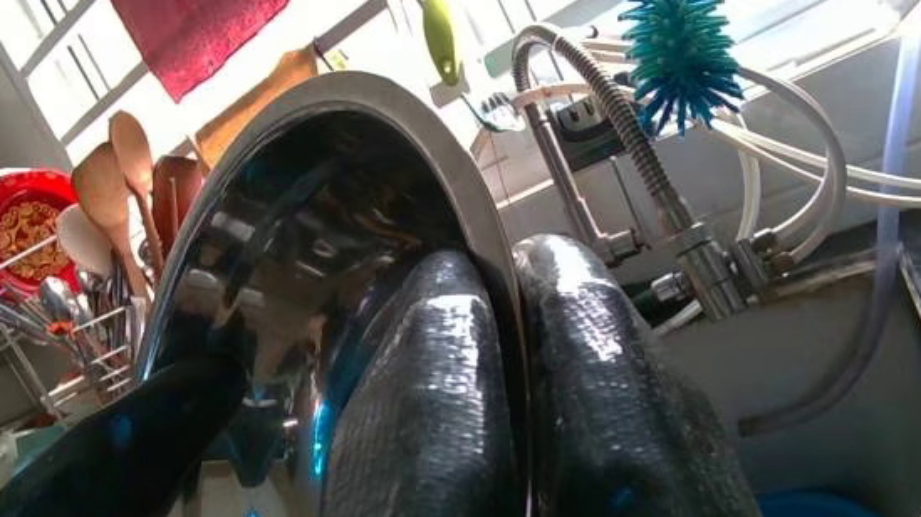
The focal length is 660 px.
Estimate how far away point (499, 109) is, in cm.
52.6
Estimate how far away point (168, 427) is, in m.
0.16
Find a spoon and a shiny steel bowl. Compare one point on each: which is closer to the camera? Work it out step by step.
Spoon: at (98, 182), depth ≈ 71.7 cm
Shiny steel bowl: at (344, 183), depth ≈ 16.2 cm
Depths: 16.2 < 71.7
Closer: shiny steel bowl
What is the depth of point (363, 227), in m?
0.17
